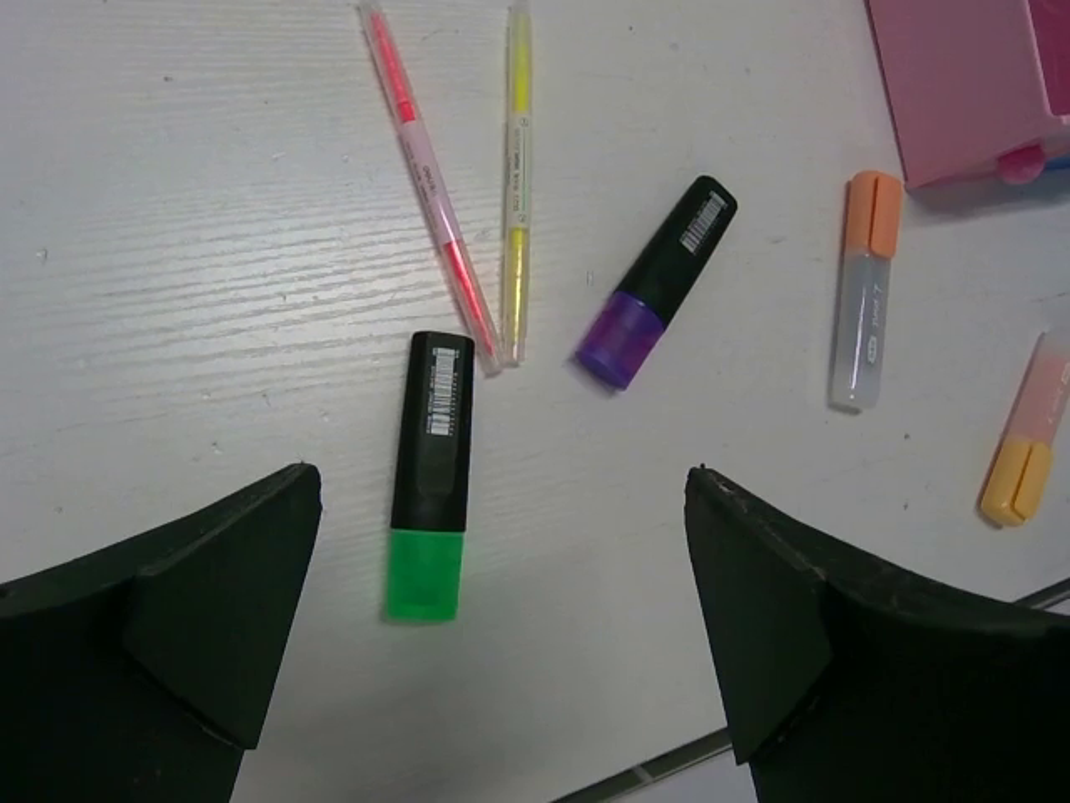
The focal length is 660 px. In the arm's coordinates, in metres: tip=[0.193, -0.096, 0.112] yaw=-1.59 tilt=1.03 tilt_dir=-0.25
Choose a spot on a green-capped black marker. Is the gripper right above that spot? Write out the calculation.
Green-capped black marker: pixel (430, 475)
Going straight down, the gripper lands at: (418, 479)
Error right in the picture: about 0.004 m
Error up in the picture: about 0.001 m
Picture right, in the arm's axes = (cos(yaw), sin(yaw)) = (cos(-1.59), sin(-1.59)) = (-0.019, -1.000)
Picture up, in the arm's axes = (-sin(yaw), cos(yaw)) = (1.000, -0.019)
Move = error right * picture right + error up * picture up = 0.004 * (-0.019, -1.000) + 0.001 * (1.000, -0.019) = (0.001, -0.004) m
New position = tip + move = (0.193, -0.096) + (0.001, -0.004) = (0.194, -0.100) m
Distance to move = sqrt(0.001^2 + (-0.004)^2) = 0.004 m
Lined up (within 0.02 m)? 0.004 < 0.02, so yes
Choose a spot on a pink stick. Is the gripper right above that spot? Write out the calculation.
Pink stick: pixel (430, 184)
Going straight down, the gripper lands at: (418, 479)
Error right in the picture: about 0.004 m
Error up in the picture: about 0.113 m
Picture right, in the arm's axes = (cos(yaw), sin(yaw)) = (cos(-1.59), sin(-1.59)) = (-0.019, -1.000)
Picture up, in the arm's axes = (-sin(yaw), cos(yaw)) = (1.000, -0.019)
Move = error right * picture right + error up * picture up = 0.004 * (-0.019, -1.000) + 0.113 * (1.000, -0.019) = (0.113, -0.006) m
New position = tip + move = (0.193, -0.096) + (0.113, -0.006) = (0.306, -0.102) m
Distance to move = sqrt(0.113^2 + (-0.006)^2) = 0.113 m
Lined up (within 0.02 m)? 0.113 >= 0.02, so no
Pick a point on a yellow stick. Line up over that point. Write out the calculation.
Yellow stick: pixel (517, 176)
Going straight down, the gripper lands at: (418, 479)
Error right in the picture: about 0.039 m
Error up in the picture: about 0.123 m
Picture right, in the arm's axes = (cos(yaw), sin(yaw)) = (cos(-1.59), sin(-1.59)) = (-0.019, -1.000)
Picture up, in the arm's axes = (-sin(yaw), cos(yaw)) = (1.000, -0.019)
Move = error right * picture right + error up * picture up = 0.039 * (-0.019, -1.000) + 0.123 * (1.000, -0.019) = (0.122, -0.041) m
New position = tip + move = (0.193, -0.096) + (0.122, -0.041) = (0.315, -0.137) m
Distance to move = sqrt(0.122^2 + (-0.041)^2) = 0.129 m
Lined up before moving (within 0.02 m)? 0.129 >= 0.02, so no
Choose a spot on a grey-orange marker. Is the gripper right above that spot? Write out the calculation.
Grey-orange marker: pixel (865, 288)
Going straight down, the gripper lands at: (418, 479)
Error right in the picture: about 0.213 m
Error up in the picture: about 0.091 m
Picture right, in the arm's axes = (cos(yaw), sin(yaw)) = (cos(-1.59), sin(-1.59)) = (-0.019, -1.000)
Picture up, in the arm's axes = (-sin(yaw), cos(yaw)) = (1.000, -0.019)
Move = error right * picture right + error up * picture up = 0.213 * (-0.019, -1.000) + 0.091 * (1.000, -0.019) = (0.087, -0.215) m
New position = tip + move = (0.193, -0.096) + (0.087, -0.215) = (0.280, -0.311) m
Distance to move = sqrt(0.087^2 + (-0.215)^2) = 0.232 m
Lined up (within 0.02 m)? 0.232 >= 0.02, so no
